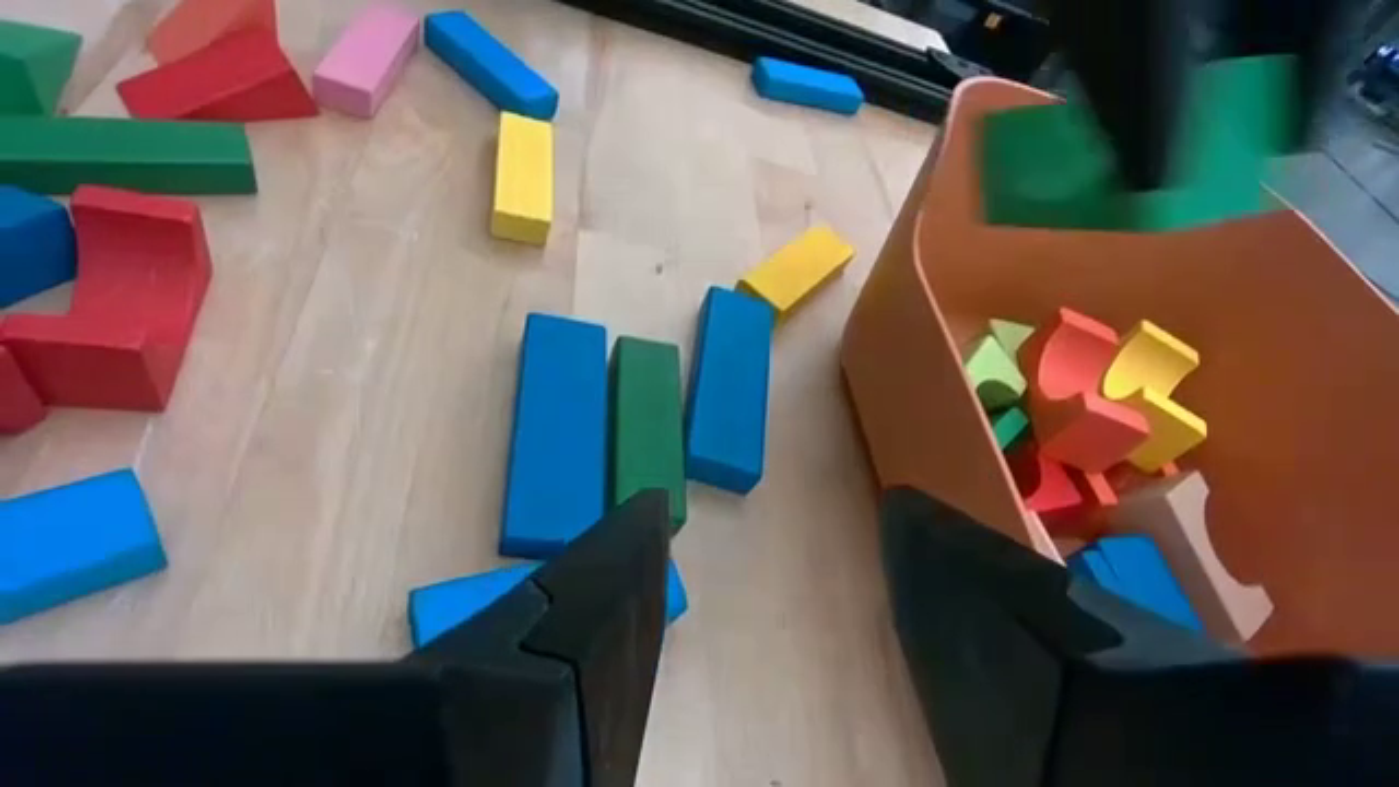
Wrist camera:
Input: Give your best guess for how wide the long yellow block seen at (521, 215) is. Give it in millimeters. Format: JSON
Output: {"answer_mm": 23}
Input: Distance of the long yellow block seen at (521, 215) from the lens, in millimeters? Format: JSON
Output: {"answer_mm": 289}
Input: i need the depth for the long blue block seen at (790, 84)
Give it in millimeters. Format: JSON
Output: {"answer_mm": 451}
